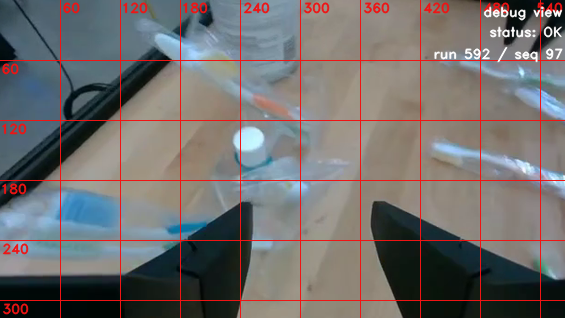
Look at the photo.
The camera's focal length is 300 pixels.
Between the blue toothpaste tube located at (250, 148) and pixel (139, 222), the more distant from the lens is pixel (139, 222).
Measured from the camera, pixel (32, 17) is 218 cm away.
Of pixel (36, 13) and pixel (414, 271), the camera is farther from pixel (36, 13).
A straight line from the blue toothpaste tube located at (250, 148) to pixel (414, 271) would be 15 cm long.
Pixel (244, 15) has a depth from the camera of 31 cm.
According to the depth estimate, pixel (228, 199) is 30 cm from the camera.
